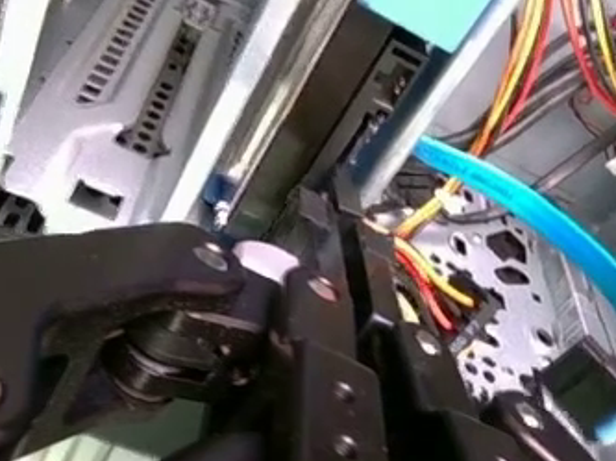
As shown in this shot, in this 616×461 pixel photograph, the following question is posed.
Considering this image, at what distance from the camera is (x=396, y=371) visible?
117 millimetres

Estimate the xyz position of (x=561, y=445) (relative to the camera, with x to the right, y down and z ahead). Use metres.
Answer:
(0.040, 0.034, 0.113)

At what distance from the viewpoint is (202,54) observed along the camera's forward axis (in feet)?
0.82

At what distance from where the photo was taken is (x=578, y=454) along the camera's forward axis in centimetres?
11.3

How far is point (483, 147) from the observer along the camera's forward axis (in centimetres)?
24.2

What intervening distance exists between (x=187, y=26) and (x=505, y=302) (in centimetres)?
15.1

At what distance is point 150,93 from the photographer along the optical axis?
0.714ft

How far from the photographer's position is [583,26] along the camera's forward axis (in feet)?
0.72

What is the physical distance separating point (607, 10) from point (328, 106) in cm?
17.9

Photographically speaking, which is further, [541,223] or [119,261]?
[541,223]

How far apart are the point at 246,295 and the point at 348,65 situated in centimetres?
5.4

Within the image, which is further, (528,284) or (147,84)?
(528,284)

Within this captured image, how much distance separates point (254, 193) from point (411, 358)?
6.2cm

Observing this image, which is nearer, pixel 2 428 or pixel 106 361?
pixel 2 428

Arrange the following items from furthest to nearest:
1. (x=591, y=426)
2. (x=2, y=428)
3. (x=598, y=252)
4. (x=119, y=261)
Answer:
(x=598, y=252) → (x=591, y=426) → (x=119, y=261) → (x=2, y=428)

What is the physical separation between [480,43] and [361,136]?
29 mm

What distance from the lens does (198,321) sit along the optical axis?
0.10m

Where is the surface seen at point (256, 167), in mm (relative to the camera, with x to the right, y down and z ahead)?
(-11, -14, 161)

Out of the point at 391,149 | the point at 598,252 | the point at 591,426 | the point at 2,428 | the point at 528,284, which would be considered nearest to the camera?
the point at 2,428

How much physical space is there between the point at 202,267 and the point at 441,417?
0.04 m

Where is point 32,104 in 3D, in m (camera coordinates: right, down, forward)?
(-0.071, -0.032, 0.189)

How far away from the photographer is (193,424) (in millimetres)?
185

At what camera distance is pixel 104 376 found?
0.338 feet
